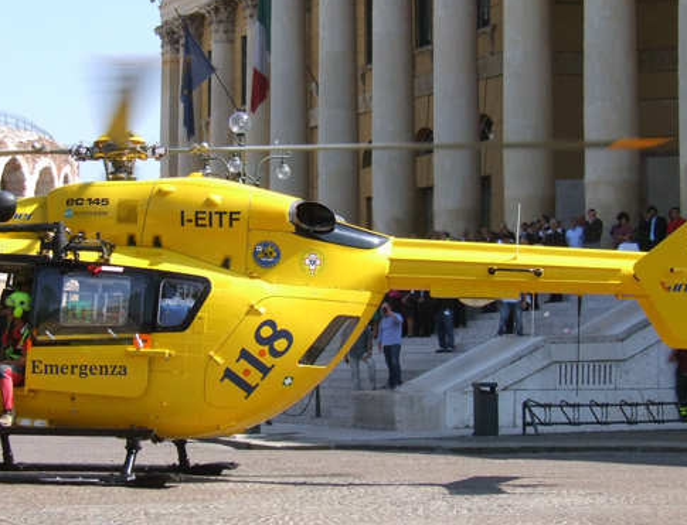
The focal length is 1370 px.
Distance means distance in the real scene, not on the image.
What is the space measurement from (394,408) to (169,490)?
1029 cm

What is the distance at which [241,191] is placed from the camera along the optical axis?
14.2 metres

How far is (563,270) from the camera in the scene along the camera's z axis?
14.7m

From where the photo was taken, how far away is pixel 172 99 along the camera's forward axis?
5124 centimetres

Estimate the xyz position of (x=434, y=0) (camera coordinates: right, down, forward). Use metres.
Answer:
(2.24, -6.52, 34.57)

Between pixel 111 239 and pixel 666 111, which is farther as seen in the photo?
pixel 666 111

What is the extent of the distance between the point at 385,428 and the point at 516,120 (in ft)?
31.6

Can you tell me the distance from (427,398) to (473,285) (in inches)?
331

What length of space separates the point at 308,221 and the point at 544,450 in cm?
624

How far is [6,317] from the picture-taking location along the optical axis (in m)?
14.1

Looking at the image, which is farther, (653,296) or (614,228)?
(614,228)

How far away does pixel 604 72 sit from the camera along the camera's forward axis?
28.0 meters

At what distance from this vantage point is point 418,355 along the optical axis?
2740cm

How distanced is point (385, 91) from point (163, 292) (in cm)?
2213

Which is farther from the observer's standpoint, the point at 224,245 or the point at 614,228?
the point at 614,228

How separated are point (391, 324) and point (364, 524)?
46.6ft

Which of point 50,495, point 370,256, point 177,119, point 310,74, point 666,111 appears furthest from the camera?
point 177,119

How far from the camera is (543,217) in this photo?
96.5ft

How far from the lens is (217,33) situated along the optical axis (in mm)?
49933

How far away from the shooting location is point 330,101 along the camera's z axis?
122ft

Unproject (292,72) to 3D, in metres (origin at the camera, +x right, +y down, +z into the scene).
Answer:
(-1.49, -5.50, 39.91)

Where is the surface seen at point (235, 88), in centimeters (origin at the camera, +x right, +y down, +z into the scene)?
(-394, -636, 5013)

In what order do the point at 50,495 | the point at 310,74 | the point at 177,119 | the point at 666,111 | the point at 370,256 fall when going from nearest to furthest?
the point at 50,495
the point at 370,256
the point at 666,111
the point at 310,74
the point at 177,119
